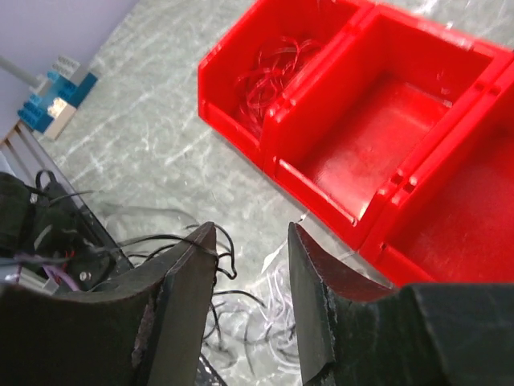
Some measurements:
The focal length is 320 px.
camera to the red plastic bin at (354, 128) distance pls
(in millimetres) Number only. 328
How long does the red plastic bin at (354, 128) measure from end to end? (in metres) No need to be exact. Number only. 0.18
